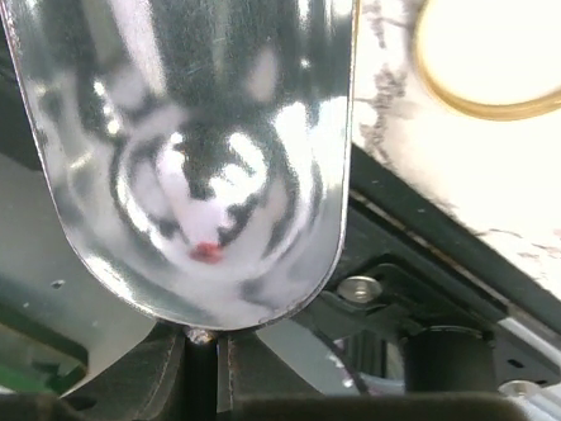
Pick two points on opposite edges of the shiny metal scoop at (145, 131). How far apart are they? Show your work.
Actual size ~ 5.7 cm
Endpoints: (34, 131), (347, 131)
Apparent size = 347 - 34 = 313 px
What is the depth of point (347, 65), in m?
0.084
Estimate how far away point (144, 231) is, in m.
0.093
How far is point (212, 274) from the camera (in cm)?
9.5
